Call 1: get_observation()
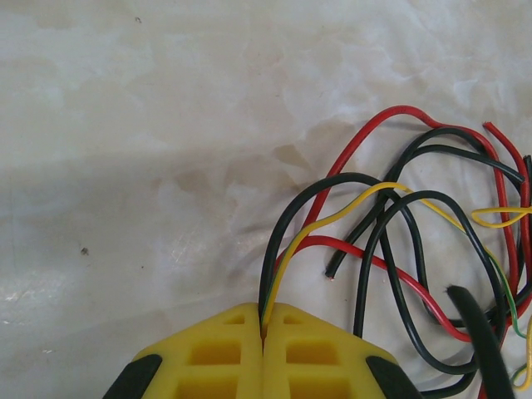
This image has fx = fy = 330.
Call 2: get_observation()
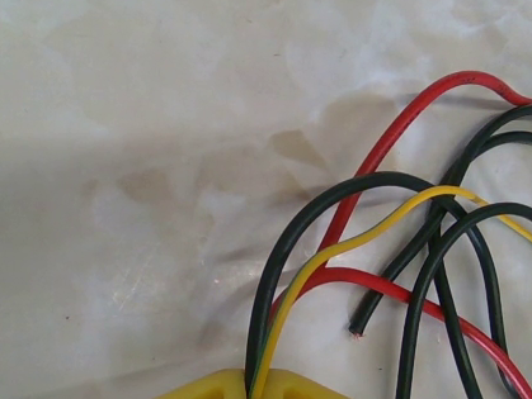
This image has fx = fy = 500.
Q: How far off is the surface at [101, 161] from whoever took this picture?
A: 9.8 cm.
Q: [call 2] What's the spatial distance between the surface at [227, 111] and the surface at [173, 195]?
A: 2.3 cm.
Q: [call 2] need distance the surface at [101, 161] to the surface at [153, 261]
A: 2.2 cm.
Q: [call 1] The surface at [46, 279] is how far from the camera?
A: 8.4 cm.
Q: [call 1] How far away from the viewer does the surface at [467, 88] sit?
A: 16.7 cm.
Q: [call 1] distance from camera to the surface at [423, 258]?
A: 13.2 cm.
